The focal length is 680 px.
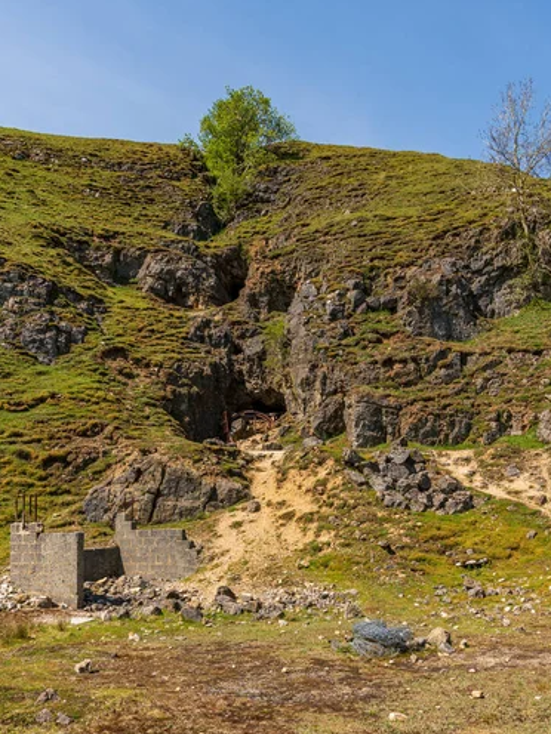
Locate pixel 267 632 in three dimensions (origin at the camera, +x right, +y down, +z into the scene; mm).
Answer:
(-206, 6729, 17173)

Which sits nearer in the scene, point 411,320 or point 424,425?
point 424,425

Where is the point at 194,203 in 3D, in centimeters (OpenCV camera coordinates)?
(-880, -1784, 7410)

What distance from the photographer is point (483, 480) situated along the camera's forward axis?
2814 cm

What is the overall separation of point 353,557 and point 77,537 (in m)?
9.30

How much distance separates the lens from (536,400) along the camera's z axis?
111 ft

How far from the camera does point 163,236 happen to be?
6351 cm

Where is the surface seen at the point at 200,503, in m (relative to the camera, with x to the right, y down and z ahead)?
(-3.33, 6.09, 30.19)

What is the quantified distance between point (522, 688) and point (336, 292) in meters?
38.4

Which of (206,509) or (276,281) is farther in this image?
(276,281)

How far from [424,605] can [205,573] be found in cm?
901

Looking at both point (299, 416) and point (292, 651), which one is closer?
point (292, 651)

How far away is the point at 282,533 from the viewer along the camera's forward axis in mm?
26427

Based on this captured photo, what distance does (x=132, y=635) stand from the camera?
17.1m

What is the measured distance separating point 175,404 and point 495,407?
20.1m

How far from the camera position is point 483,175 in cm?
5878

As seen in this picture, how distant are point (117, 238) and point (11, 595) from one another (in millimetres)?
43770

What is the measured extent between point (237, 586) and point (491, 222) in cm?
3713

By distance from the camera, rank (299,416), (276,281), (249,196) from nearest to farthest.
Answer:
(299,416) < (276,281) < (249,196)

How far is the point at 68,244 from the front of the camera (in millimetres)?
59251

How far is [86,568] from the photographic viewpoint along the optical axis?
25.0 meters

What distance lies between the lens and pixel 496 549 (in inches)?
889

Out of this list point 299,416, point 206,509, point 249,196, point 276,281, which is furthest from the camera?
point 249,196
